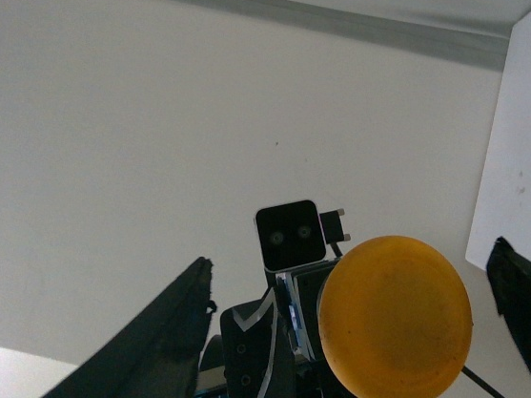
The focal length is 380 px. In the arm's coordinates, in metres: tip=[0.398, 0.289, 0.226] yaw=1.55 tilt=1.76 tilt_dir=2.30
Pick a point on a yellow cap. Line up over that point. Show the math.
Yellow cap: at (394, 317)
Going straight down, the gripper lands at: (340, 260)
Gap right in the picture ≈ -0.010 m, ignoring height (the point only appears right of the landing spot because of the viewpoint)
Gap up in the picture ≈ -0.009 m
Picture right, in the arm's axes = (cos(yaw), sin(yaw)) = (cos(1.55), sin(1.55)) = (0.021, 1.000)
Picture up, in the arm's axes = (-sin(yaw), cos(yaw)) = (-1.000, 0.021)
Move = gap right × picture right + gap up × picture up = -0.010 × (0.021, 1.000) + (-0.009) × (-1.000, 0.021) = (0.009, -0.010) m
Goal = tip + move = (0.398, 0.289) + (0.009, -0.010) = (0.407, 0.279) m
Distance to move = √(0.009² + (-0.010)²) = 0.013 m
Lined up to begin with (within 0.02 m)? 0.013 < 0.02, so yes
